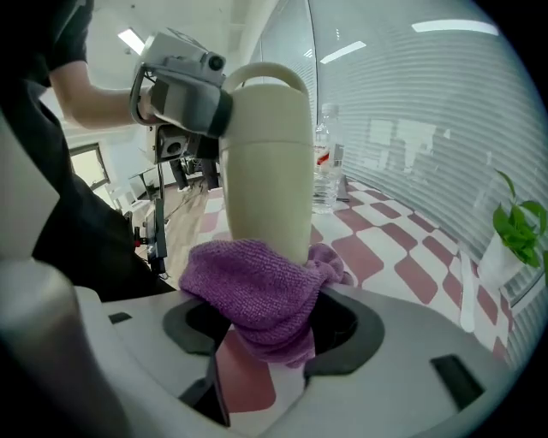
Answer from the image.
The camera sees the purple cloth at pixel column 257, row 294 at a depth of 5 cm.
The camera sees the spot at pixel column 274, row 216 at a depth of 6 cm.
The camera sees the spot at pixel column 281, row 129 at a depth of 5 cm.
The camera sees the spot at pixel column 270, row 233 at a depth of 6 cm.
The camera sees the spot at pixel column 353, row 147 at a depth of 49 cm.
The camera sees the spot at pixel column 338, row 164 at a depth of 23 cm.
